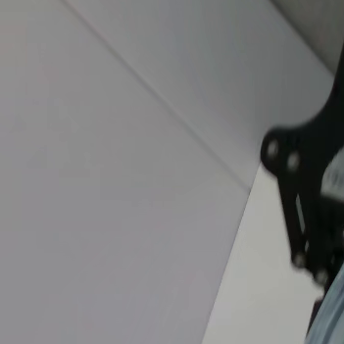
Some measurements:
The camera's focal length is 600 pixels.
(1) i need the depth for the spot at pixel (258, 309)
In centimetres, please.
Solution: 51.9 cm.
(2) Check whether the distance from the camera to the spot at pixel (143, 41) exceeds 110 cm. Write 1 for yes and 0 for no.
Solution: 0
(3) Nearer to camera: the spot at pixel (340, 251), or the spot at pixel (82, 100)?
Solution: The nearer one is the spot at pixel (340, 251).
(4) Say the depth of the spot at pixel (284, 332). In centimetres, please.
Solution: Around 46.6 cm.
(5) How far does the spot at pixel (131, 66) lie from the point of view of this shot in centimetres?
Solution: Somewhere near 63.3 cm.
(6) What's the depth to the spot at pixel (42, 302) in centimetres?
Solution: About 47.5 cm.
